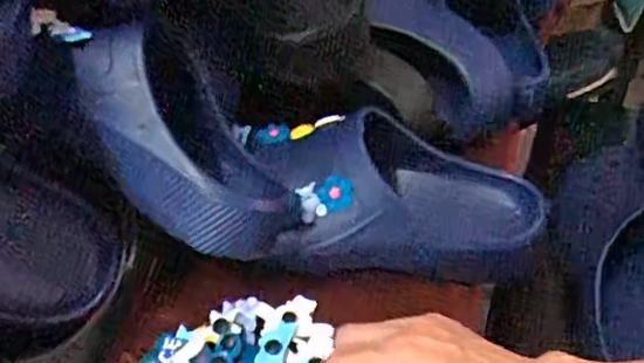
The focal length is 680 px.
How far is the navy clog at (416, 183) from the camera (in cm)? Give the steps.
Edge pixels: (273, 174), (537, 189)
True size ≈ 19.7 cm
Size in pixels = sqrt((537 - 273)^2 + (189 - 174)^2) = 264 px
Distance from the camera = focal length * true size / size in pixels = 680 * 19.7 / 264 = 50.7 cm
